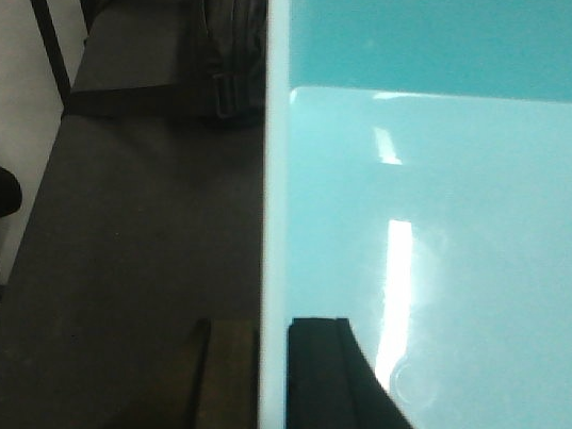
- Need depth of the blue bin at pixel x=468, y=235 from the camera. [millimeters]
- Its depth is about 201 millimetres.
